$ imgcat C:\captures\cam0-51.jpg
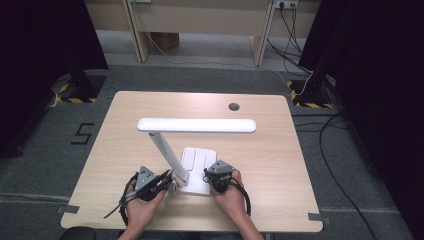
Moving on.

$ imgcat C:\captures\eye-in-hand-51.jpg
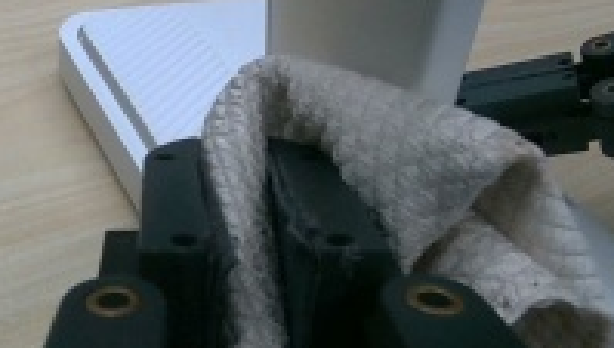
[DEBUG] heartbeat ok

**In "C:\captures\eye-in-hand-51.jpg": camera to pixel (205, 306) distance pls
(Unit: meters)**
0.077

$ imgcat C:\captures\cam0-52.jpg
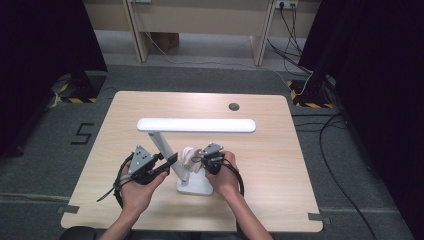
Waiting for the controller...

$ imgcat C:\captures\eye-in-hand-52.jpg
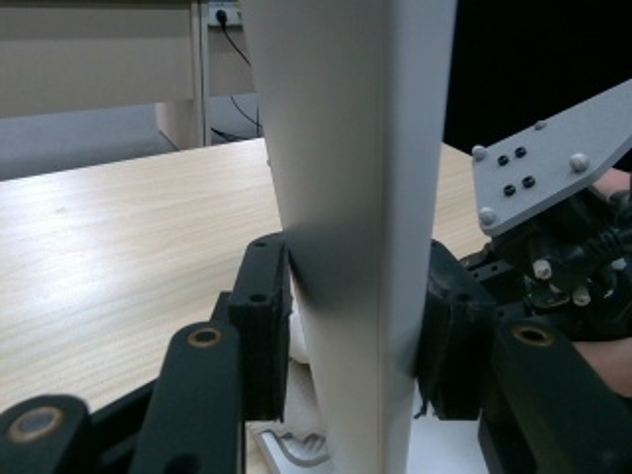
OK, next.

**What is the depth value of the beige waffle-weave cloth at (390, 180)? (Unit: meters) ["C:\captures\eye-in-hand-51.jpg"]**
0.090

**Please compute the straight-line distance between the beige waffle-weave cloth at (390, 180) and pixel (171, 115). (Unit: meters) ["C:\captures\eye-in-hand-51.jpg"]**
0.110

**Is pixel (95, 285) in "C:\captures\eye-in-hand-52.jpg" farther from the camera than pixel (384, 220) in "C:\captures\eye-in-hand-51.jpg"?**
yes

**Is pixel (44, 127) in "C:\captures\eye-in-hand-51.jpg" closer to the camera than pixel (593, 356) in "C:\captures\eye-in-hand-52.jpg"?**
no

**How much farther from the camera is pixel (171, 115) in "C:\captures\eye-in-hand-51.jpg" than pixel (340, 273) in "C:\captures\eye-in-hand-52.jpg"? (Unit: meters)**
0.109

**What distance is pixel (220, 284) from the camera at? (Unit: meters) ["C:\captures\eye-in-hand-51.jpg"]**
0.082

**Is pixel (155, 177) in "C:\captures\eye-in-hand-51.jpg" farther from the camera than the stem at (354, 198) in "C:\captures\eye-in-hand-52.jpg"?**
yes

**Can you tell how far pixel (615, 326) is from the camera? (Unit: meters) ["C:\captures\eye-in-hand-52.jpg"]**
0.160

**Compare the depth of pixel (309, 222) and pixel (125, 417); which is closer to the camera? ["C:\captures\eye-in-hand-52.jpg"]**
pixel (125, 417)

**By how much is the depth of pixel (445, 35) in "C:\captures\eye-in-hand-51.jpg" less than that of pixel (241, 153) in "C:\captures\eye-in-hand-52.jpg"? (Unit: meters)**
0.462

